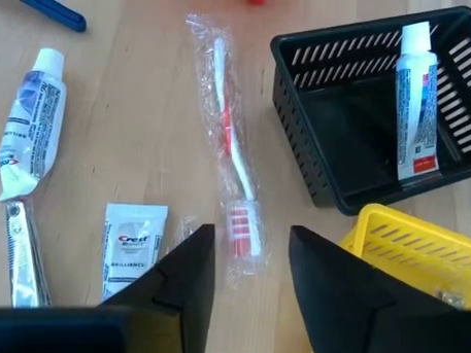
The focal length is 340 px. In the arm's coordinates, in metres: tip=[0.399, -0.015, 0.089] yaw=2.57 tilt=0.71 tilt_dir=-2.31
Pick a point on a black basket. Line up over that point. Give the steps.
Black basket: at (334, 78)
Where the gripper would land: (218, 269)
Gap right in the picture ≈ 0.085 m
Gap up in the picture ≈ 0.136 m
Picture right, in the arm's axes = (cos(yaw), sin(yaw)) = (cos(2.57), sin(2.57)) = (-0.841, 0.541)
Picture up, in the arm's axes = (-sin(yaw), cos(yaw)) = (-0.541, -0.841)
Move = gap right × picture right + gap up × picture up = 0.085 × (-0.841, 0.541) + 0.136 × (-0.541, -0.841) = (-0.145, -0.068) m
Goal = tip + move = (0.399, -0.015) + (-0.145, -0.068) = (0.254, -0.083) m
Distance to move = √((-0.145)² + (-0.068)²) = 0.160 m
Lined up before moving (within 0.02 m)? 0.160 ≥ 0.02, so no
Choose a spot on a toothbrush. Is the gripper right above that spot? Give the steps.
Toothbrush: at (242, 212)
Where the gripper would land: (218, 269)
Gap right in the picture ≈ 0.016 m
Gap up in the picture ≈ 0.035 m
Picture right, in the arm's axes = (cos(yaw), sin(yaw)) = (cos(2.57), sin(2.57)) = (-0.841, 0.541)
Picture up, in the arm's axes = (-sin(yaw), cos(yaw)) = (-0.541, -0.841)
Move = gap right × picture right + gap up × picture up = 0.016 × (-0.841, 0.541) + 0.035 × (-0.541, -0.841) = (-0.032, -0.021) m
Goal = tip + move = (0.399, -0.015) + (-0.032, -0.021) = (0.367, -0.036) m
Distance to move = √((-0.032)² + (-0.021)²) = 0.038 m
Lined up (within 0.02 m)? 0.038 ≥ 0.02, so no
